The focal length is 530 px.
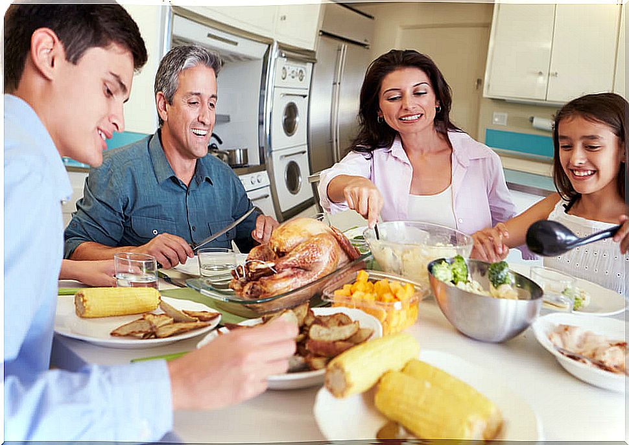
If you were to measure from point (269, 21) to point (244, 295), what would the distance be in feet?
5.08

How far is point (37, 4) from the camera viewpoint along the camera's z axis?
58cm

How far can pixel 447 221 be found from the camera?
1436mm

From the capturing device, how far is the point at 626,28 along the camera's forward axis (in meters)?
2.11

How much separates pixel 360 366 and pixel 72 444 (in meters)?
0.24

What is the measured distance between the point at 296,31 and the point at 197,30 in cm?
36

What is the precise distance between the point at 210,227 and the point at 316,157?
2.23 feet

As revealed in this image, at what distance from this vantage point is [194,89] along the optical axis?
1.41 metres

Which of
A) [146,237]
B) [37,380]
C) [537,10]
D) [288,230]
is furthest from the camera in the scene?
[537,10]

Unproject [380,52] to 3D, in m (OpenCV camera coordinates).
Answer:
(0.23, -0.58, 1.80)

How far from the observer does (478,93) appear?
2.02 metres

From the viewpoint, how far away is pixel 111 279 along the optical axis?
79 cm

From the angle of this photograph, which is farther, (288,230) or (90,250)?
(90,250)

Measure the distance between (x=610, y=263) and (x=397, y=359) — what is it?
0.81 meters

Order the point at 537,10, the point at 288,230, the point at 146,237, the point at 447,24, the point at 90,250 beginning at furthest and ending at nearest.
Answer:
the point at 537,10 > the point at 447,24 > the point at 146,237 > the point at 90,250 > the point at 288,230

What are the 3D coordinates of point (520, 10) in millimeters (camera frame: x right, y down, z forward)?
(828, -855, 2127)

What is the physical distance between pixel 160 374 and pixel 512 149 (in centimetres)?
209

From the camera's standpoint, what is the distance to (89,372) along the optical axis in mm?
437

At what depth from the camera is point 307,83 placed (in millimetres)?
1910

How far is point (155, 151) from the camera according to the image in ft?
4.26

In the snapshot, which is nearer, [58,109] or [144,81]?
[58,109]

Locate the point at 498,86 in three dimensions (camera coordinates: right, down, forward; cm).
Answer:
(74, -54, 211)

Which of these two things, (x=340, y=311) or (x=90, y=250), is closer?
(x=340, y=311)
